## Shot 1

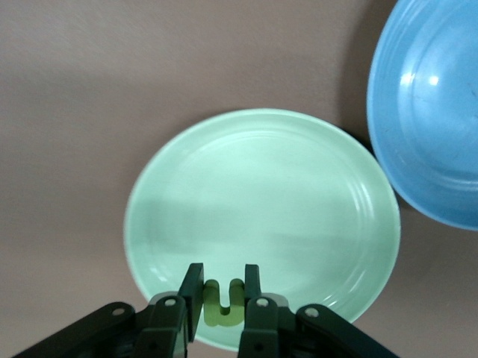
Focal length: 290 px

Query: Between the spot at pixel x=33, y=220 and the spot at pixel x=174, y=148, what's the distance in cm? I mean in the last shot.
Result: 14.8 cm.
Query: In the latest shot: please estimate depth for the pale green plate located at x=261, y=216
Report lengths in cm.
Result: 22.8 cm.
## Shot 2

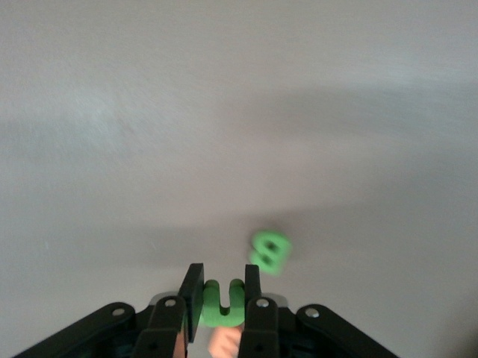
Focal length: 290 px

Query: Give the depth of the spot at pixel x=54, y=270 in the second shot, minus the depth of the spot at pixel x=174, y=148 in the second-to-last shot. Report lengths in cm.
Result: 4.5 cm.
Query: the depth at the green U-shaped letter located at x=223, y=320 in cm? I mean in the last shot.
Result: 15.0 cm.
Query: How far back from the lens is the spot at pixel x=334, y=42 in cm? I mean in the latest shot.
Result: 19.3 cm.
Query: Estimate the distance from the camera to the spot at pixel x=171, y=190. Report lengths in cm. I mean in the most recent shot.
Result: 21.9 cm.
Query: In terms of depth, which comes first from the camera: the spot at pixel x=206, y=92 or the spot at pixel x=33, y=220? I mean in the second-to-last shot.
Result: The spot at pixel x=206, y=92.
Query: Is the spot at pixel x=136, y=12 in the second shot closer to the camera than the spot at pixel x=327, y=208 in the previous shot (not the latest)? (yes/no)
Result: Yes.
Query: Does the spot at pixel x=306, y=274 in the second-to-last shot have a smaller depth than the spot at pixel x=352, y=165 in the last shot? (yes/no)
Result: No.
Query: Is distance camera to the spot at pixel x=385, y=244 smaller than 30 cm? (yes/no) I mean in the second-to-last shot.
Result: Yes.
